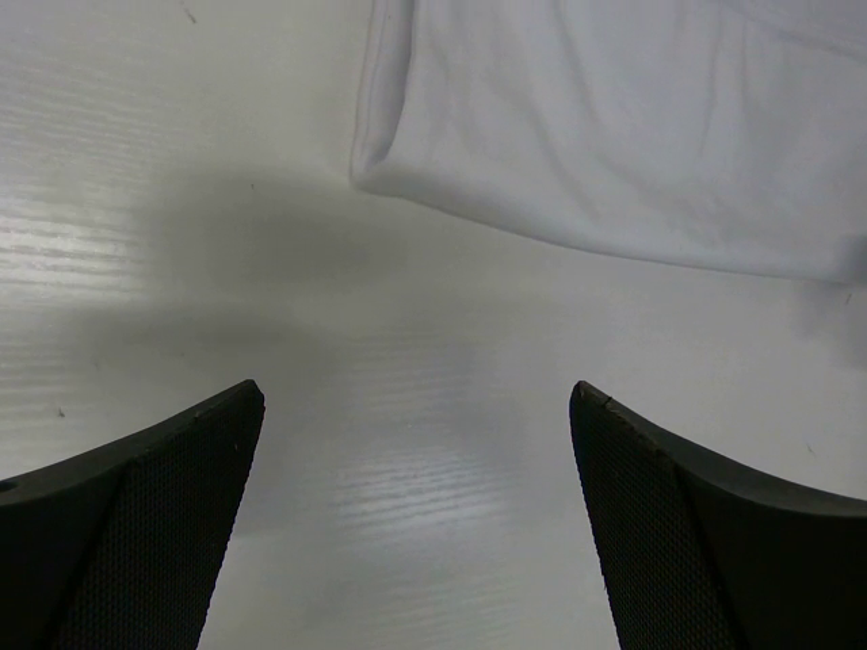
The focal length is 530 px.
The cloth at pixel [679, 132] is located 7.6 in from the end effector's fingertips.
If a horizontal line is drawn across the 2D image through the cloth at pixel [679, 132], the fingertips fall below it.
